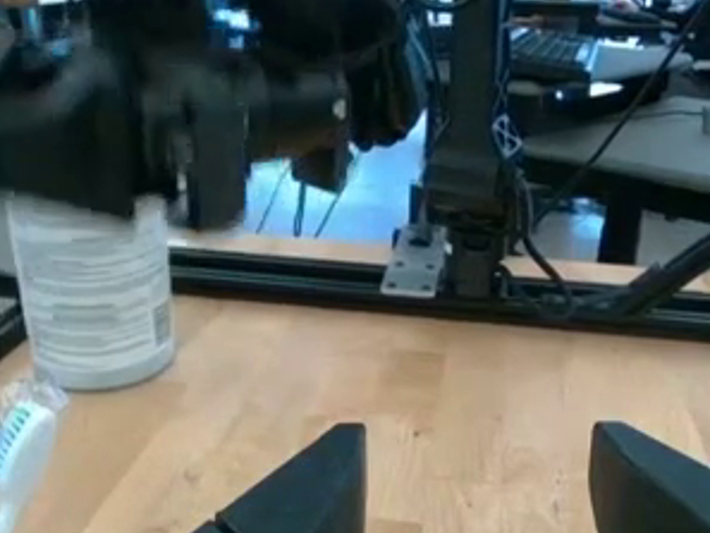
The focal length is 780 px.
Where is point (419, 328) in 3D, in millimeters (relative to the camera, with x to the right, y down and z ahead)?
(57, 55, 674)

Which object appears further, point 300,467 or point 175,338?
point 175,338

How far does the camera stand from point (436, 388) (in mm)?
582

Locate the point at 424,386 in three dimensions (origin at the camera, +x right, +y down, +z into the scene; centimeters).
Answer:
(5.3, 9.2, 58.6)

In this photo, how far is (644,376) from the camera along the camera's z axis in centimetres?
60.1

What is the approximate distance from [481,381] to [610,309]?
0.157 m

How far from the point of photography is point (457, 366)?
0.610m

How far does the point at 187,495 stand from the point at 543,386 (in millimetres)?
277

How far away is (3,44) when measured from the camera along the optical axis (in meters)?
0.333

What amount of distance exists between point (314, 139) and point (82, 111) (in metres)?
0.127

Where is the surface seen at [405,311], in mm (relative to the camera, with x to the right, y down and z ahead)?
(46, 42, 700)

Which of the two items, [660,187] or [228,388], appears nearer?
[228,388]

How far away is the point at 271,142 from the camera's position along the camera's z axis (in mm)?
361

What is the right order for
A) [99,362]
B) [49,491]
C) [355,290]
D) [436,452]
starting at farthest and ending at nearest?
[355,290] → [99,362] → [436,452] → [49,491]

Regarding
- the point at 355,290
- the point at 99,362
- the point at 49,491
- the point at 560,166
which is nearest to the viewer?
the point at 49,491

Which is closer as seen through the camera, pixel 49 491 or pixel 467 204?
pixel 49 491

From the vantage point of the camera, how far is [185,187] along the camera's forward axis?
290 millimetres

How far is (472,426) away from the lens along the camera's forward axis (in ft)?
1.750

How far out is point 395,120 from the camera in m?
0.422

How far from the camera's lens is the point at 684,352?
63.7 centimetres

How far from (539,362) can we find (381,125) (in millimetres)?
286

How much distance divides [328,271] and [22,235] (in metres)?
0.297

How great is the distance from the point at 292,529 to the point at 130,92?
0.236 meters
